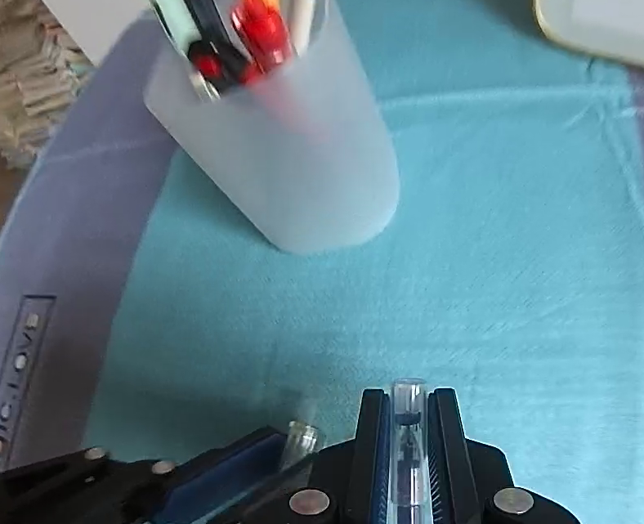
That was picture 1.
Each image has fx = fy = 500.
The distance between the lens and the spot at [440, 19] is 10.6 inches.
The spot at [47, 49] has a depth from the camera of 36.8 inches.
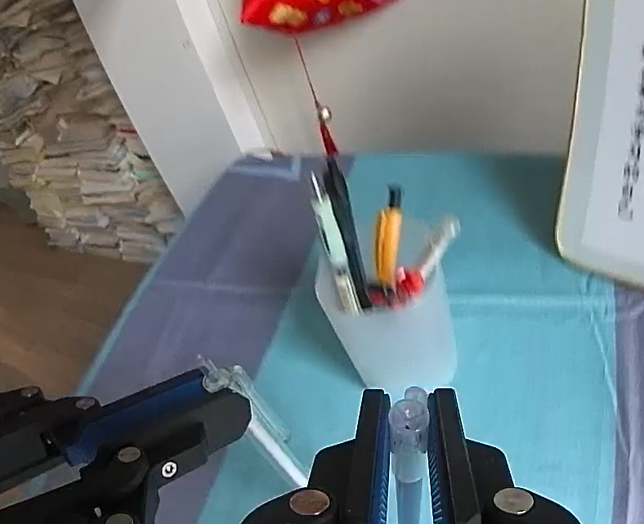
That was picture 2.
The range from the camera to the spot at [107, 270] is 59.2 inches.
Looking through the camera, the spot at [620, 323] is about 11.7 inches away.
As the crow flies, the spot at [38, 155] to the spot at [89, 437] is 59.2 inches.
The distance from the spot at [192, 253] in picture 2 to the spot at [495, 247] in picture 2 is 11.6 inches.
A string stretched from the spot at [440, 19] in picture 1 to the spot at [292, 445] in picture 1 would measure 9.6 inches.
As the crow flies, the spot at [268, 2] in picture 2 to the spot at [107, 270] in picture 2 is 48.2 inches.
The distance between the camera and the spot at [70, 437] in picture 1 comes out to 9.0 inches.
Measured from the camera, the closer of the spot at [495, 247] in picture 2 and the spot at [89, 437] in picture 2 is the spot at [89, 437] in picture 2.
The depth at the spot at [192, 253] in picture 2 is 19.8 inches.
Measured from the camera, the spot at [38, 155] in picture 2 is 52.9 inches away.
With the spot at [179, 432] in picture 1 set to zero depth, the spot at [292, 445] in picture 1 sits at -1.1 inches.
